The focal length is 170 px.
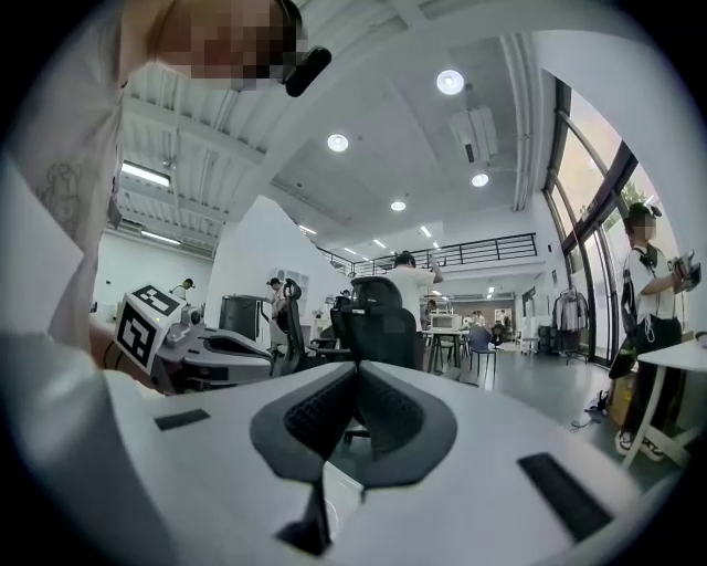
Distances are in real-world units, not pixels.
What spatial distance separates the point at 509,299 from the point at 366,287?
234.75 inches

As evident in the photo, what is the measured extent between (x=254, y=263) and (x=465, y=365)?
4.48 meters

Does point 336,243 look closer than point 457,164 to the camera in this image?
No

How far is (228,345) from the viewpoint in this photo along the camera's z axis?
19.0 cm

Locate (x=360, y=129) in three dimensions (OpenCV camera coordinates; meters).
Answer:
(0.091, -3.474, 3.057)

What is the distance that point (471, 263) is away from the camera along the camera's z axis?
4.63 meters

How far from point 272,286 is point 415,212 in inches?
210.86

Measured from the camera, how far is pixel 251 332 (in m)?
2.17

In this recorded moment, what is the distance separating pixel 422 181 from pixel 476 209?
2188 mm

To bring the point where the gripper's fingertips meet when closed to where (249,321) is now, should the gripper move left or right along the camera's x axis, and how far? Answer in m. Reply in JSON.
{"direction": "left", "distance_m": 1.559}

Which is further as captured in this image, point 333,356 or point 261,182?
point 261,182

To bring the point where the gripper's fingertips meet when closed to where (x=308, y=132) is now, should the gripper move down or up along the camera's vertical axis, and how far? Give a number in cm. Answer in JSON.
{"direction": "up", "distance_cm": 126.2}

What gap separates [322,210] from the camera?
6.07 m

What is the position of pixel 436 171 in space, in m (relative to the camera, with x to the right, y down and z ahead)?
(2.242, -3.077, 3.938)

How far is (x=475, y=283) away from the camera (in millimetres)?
4796

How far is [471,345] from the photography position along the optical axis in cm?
238.2

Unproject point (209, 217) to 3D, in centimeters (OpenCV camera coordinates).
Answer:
(-273.3, -120.0, 240.5)

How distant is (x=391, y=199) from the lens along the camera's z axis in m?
5.40

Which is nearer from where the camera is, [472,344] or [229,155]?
[229,155]

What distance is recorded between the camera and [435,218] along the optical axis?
560.1 centimetres

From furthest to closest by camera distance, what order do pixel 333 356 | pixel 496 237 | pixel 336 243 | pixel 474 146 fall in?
1. pixel 336 243
2. pixel 496 237
3. pixel 474 146
4. pixel 333 356

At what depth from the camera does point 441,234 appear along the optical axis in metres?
5.45

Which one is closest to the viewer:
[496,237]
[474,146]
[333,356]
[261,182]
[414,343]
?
[414,343]

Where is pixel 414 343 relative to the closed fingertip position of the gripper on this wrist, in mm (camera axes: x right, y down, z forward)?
(237, 191, 518)

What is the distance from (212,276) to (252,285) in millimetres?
790

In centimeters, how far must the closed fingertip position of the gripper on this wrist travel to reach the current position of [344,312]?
83.9

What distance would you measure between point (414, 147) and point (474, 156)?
156.6 cm
